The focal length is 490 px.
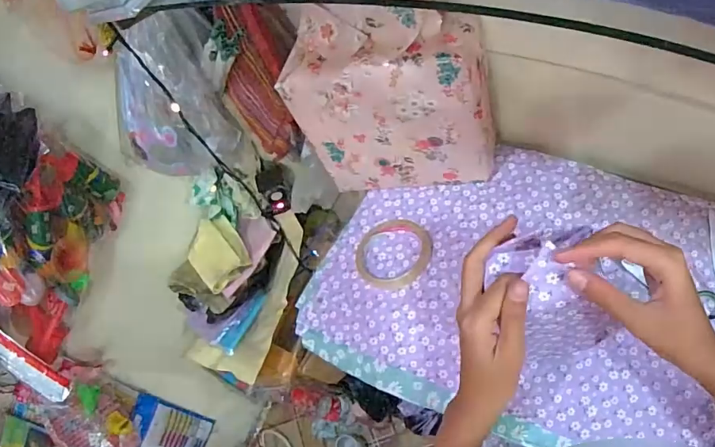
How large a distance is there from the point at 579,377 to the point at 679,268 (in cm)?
22.0

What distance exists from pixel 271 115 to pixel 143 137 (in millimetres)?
268

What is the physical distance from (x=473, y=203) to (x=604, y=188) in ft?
0.533

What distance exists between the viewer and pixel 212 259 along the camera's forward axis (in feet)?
3.597

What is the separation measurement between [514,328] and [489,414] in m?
0.075

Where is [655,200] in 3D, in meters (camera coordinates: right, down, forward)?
(0.343, -0.032, 0.493)

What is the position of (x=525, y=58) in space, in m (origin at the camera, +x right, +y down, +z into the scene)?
(0.184, -0.195, 0.519)

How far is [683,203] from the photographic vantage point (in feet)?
1.570

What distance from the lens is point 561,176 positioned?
55.9cm

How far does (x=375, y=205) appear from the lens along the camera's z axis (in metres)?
0.641

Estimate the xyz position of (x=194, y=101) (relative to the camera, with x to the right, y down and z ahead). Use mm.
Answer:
(-255, -179, 692)

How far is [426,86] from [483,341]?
0.859ft

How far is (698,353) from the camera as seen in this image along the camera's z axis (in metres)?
0.257

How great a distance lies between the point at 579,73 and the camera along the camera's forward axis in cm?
49.1

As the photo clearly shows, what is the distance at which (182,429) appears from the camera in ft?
4.072

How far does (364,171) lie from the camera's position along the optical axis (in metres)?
0.622

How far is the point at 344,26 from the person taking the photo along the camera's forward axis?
0.487m
